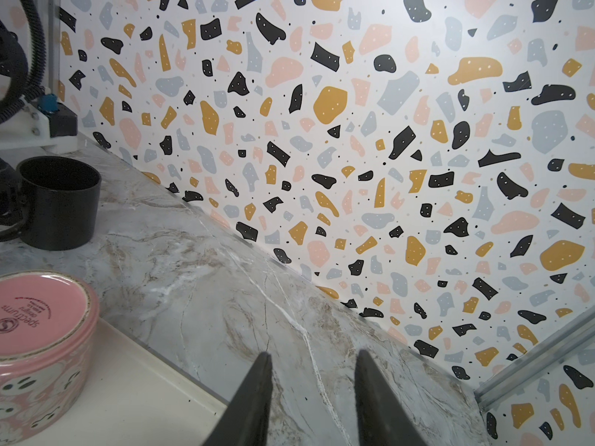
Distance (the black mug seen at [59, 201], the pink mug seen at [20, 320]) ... 19 cm.
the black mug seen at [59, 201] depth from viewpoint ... 34 cm.
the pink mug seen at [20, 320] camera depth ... 20 cm.
